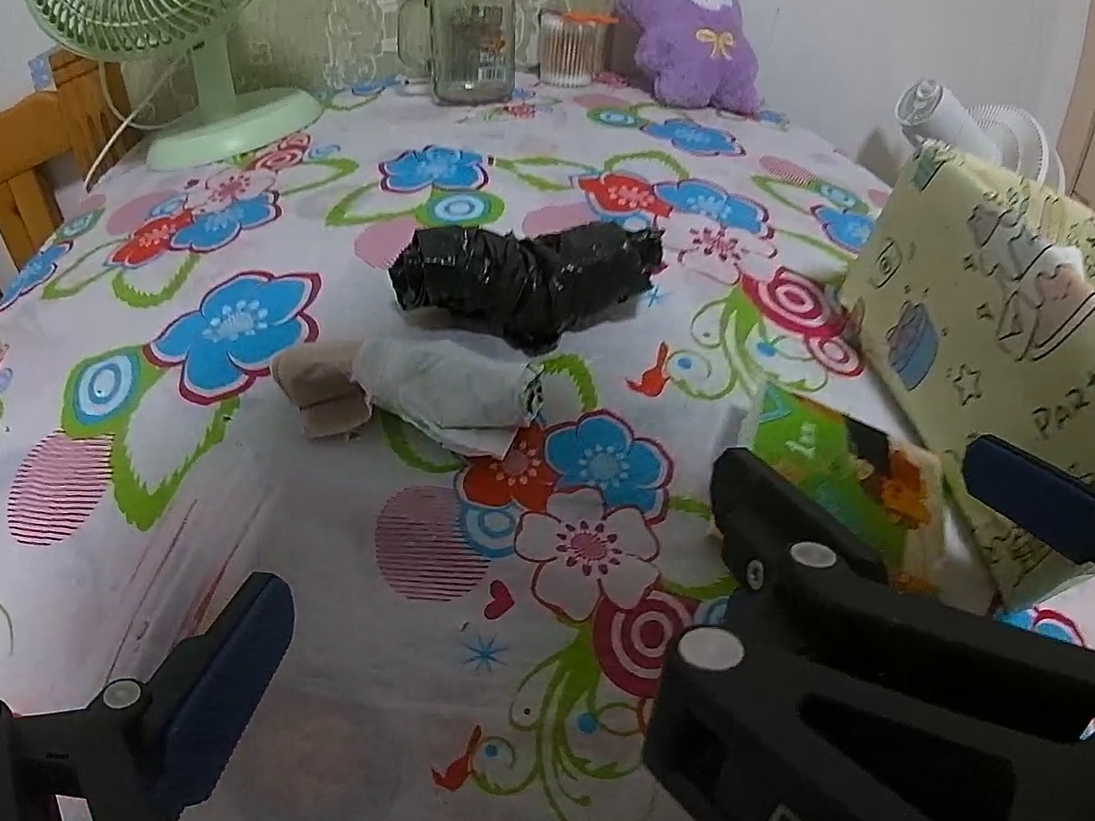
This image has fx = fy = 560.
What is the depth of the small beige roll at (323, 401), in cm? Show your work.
True span: about 3.2 cm
Opposite edges: (315, 343), (328, 436)
Span in pixels = sqrt((328 - 315)^2 + (436 - 343)^2) = 94 px
Depth = focal length * true span / span in pixels = 560 * 3.2 / 94 = 19.1 cm
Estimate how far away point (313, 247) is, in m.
0.266
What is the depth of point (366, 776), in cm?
11.1
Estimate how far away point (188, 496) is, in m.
0.164
